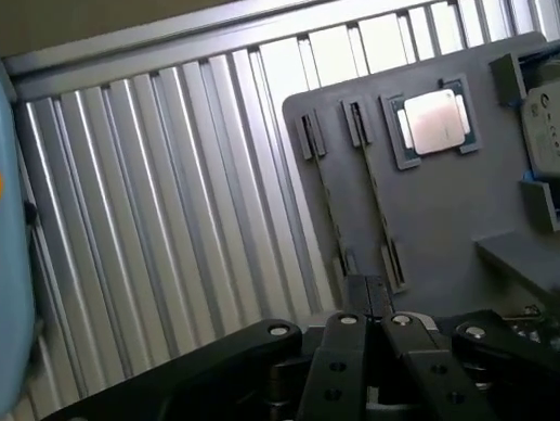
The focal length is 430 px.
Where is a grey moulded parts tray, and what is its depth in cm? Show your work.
Pixel: (401, 215)
Edges: (315, 226), (528, 170)
Size in pixels = sqrt((528 - 315)^2 + (226 - 170)^2) = 220 px
Real size ≈ 16.9 cm
Depth = focal length * real size / size in pixels = 430 * 16.9 / 220 = 33.0 cm
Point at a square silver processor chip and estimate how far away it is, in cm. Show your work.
Pixel: (434, 125)
Edges: (402, 130), (466, 114)
Size in pixels = sqrt((466 - 402)^2 + (130 - 114)^2) = 66 px
Real size ≈ 4.9 cm
Depth = focal length * real size / size in pixels = 430 * 4.9 / 66 = 31.9 cm
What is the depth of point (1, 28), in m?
1.20
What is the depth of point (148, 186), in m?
0.34
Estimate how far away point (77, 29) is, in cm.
120.1
